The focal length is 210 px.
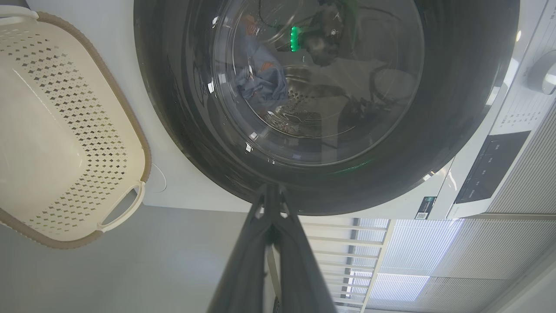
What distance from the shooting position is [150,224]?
21.37 inches

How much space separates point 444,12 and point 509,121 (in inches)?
7.59

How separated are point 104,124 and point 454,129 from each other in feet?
1.774

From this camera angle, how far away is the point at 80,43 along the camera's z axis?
27.9 cm

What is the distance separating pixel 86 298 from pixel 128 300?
115 millimetres

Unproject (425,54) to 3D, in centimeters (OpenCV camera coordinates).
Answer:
(17.9, -11.7, 25.1)

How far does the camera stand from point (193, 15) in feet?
0.809

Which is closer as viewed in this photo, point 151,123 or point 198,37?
point 198,37

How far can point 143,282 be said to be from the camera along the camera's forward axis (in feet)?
1.674

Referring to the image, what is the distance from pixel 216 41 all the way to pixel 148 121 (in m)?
0.196

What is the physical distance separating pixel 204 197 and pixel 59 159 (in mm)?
270

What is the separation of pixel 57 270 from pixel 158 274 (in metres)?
0.270

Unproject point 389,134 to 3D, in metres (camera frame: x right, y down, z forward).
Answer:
(0.163, -0.024, 0.308)

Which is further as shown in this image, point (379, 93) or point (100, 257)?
point (100, 257)

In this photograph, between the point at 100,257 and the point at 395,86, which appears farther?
the point at 100,257

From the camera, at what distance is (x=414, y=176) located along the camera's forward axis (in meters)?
0.312

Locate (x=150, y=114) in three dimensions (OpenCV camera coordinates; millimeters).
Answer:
(-223, -64, 367)

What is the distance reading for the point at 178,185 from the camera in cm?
45.7

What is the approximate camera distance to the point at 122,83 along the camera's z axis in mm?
340

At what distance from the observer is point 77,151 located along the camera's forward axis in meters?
0.392

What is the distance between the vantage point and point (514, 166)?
32.8 cm
